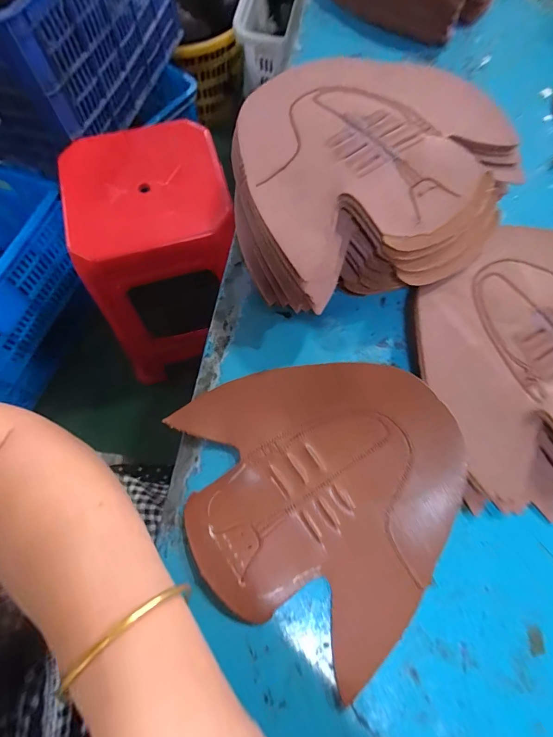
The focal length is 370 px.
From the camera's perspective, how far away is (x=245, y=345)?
27.2 cm

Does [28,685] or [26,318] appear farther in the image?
[26,318]

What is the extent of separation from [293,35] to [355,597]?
540mm

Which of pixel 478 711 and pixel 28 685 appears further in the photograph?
pixel 28 685

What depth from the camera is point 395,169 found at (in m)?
0.240

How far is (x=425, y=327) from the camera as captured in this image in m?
0.247

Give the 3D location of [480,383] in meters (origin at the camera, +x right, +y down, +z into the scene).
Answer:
(0.128, 0.009, 0.231)

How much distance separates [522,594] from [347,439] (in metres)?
0.133

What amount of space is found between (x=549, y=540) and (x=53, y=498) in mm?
283

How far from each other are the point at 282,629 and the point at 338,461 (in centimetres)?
10.0

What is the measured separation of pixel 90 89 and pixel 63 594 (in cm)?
94.0

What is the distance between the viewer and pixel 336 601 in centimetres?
21.5

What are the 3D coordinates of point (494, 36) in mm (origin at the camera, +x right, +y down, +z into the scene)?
(239, -363, 404)

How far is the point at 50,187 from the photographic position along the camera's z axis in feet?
3.033

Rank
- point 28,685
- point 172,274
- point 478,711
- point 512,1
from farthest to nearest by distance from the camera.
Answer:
point 172,274
point 512,1
point 28,685
point 478,711

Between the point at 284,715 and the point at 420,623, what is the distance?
0.292 ft

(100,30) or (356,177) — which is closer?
(356,177)

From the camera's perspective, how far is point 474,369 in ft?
0.768

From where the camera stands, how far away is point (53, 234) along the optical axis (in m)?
0.893

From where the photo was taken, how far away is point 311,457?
243mm

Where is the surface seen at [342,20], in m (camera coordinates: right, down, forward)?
(0.072, -0.384, 0.407)

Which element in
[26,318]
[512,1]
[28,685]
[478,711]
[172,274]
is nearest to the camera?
[478,711]

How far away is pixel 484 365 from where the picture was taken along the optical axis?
0.234m
